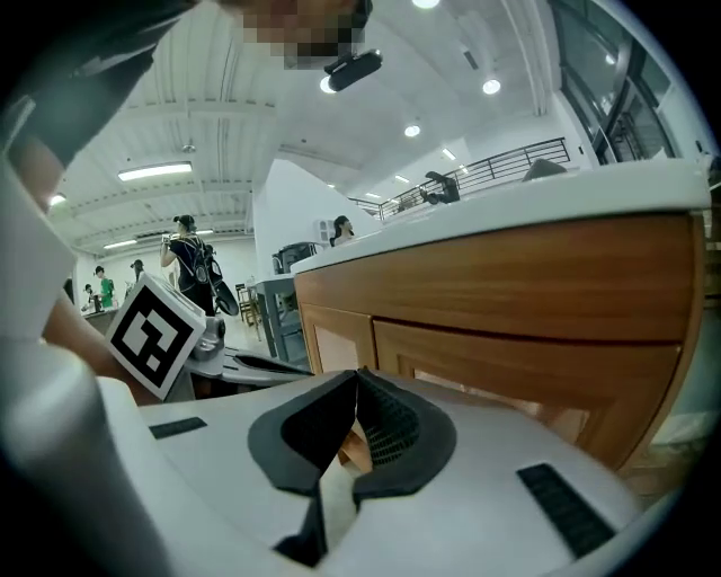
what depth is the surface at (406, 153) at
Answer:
It's about 522 cm away.
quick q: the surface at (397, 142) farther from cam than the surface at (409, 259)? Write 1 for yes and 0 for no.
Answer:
1
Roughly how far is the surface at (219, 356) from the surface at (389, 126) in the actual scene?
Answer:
Looks like 639 cm.
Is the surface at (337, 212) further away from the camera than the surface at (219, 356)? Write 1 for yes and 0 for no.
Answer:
1
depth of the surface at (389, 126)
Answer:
The camera is 413 cm from the surface at (389, 126).
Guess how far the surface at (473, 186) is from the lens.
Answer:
Close to 435 cm.
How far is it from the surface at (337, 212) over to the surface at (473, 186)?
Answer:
About 437 cm, straight-line.
